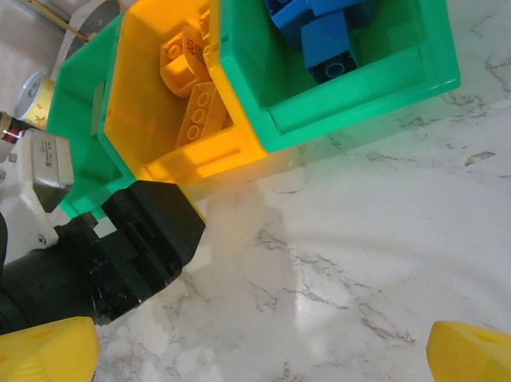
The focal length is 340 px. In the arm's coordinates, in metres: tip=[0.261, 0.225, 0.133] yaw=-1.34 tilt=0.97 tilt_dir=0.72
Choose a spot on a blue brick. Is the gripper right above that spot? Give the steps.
Blue brick: at (330, 50)
Going straight down, the gripper lands at: (387, 341)
Gap right in the picture ~ 0.000 m
Gap up in the picture ~ 0.176 m
Picture right, in the arm's axes = (cos(yaw), sin(yaw)) = (cos(-1.34), sin(-1.34)) = (0.229, -0.973)
Picture up, in the arm's axes = (-sin(yaw), cos(yaw)) = (0.973, 0.229)
Move = gap right * picture right + gap up * picture up = 0.000 * (0.229, -0.973) + 0.176 * (0.973, 0.229) = (0.171, 0.040) m
Goal = tip + move = (0.261, 0.225) + (0.171, 0.040) = (0.432, 0.265) m
Length of the move = sqrt(0.171**2 + 0.040**2) = 0.176 m
Lined up (within 0.02 m)? 0.176 >= 0.02, so no
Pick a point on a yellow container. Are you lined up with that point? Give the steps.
Yellow container: at (145, 113)
Going straight down, the gripper lands at: (387, 341)
Gap right in the picture ~ -0.169 m
Gap up in the picture ~ 0.191 m
Picture right, in the arm's axes = (cos(yaw), sin(yaw)) = (cos(-1.34), sin(-1.34)) = (0.229, -0.973)
Picture up, in the arm's axes = (-sin(yaw), cos(yaw)) = (0.973, 0.229)
Move = gap right * picture right + gap up * picture up = -0.169 * (0.229, -0.973) + 0.191 * (0.973, 0.229) = (0.147, 0.208) m
Goal = tip + move = (0.261, 0.225) + (0.147, 0.208) = (0.408, 0.433) m
Length of the move = sqrt(0.147**2 + 0.208**2) = 0.255 m
Lined up (within 0.02 m)? 0.255 >= 0.02, so no
